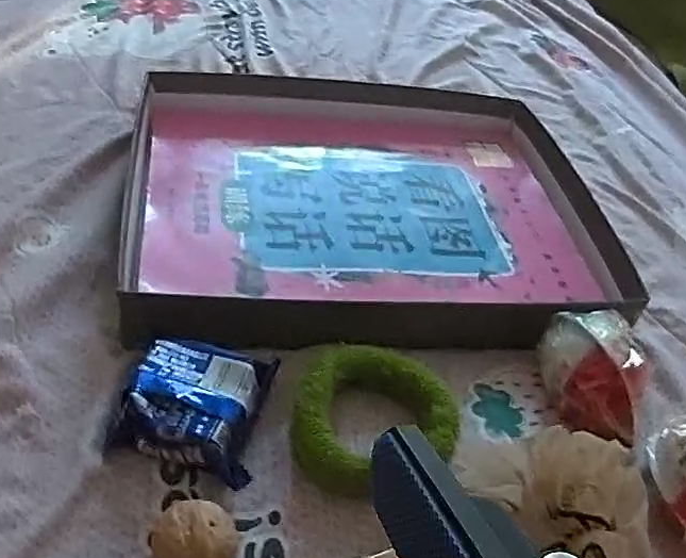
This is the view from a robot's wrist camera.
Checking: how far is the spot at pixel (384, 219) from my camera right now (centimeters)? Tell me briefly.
It's roughly 41.4 cm from the lens.
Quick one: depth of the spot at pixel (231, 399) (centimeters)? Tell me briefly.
Somewhere near 26.8 cm.
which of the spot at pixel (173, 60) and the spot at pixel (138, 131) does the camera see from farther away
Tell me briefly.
I'd go with the spot at pixel (173, 60).
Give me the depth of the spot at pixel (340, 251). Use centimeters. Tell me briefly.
Roughly 38.4 cm from the viewpoint.
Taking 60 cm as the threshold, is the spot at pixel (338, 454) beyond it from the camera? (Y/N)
N
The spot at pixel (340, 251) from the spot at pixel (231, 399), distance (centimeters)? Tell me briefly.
Straight line: 14.1 cm.
